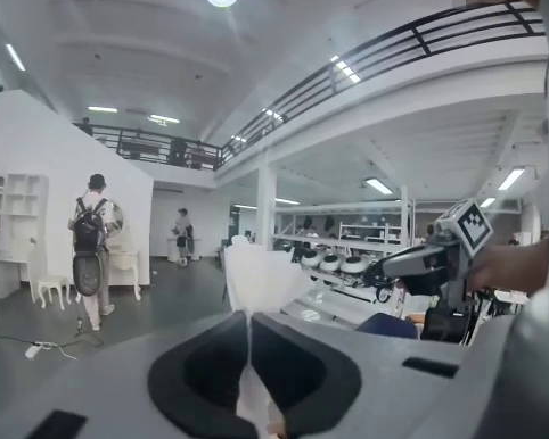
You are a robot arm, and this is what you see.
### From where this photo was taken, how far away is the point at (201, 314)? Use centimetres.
202.3 cm.

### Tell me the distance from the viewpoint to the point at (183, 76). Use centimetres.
393.5 cm.

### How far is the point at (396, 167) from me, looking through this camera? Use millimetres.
3189 mm.

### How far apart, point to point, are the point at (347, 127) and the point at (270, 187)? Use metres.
1.564 m.

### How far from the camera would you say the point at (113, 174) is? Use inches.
81.3 in.

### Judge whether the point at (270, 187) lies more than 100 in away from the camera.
Yes.

